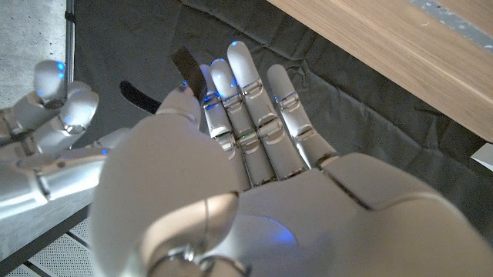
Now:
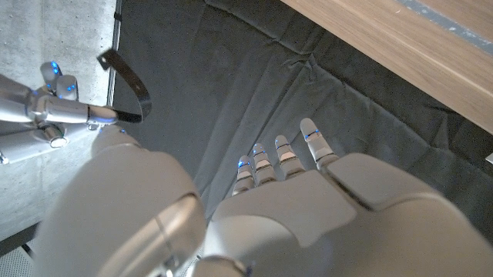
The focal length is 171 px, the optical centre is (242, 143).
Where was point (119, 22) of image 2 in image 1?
[72, 24]
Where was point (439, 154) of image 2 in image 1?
[429, 154]
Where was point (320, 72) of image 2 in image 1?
[313, 79]
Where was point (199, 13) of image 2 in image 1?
[174, 14]
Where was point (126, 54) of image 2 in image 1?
[85, 61]
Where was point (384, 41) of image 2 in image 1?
[389, 50]
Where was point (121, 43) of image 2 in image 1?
[77, 49]
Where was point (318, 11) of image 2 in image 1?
[315, 17]
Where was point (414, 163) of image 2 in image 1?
[407, 164]
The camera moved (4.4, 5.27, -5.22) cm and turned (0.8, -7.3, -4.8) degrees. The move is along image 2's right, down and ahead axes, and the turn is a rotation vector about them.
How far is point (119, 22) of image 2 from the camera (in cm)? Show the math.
In image 1: (72, 24)
Lens distortion: small, but non-square pixels can throw off triangulation
Estimated depth ≈ 74.3 cm
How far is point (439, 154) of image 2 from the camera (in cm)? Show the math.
In image 1: (429, 154)
Lens distortion: small
Without the rotation = (429, 154) rotated by (-0.8, 7.3, 4.8) degrees = (483, 178)
Disparity in x = 483 - 439 = 44 px
Pixels from centre = 483 - 242 = 241 px
Depth = (focal length × move right - pixels from centre × move ahead) / disparity = (171 × 4.4 - 241 × (-5.22)) / 44 = (752.4 - (-1258.02)) / 44 = 2010.42 / 44 = 45.7 cm
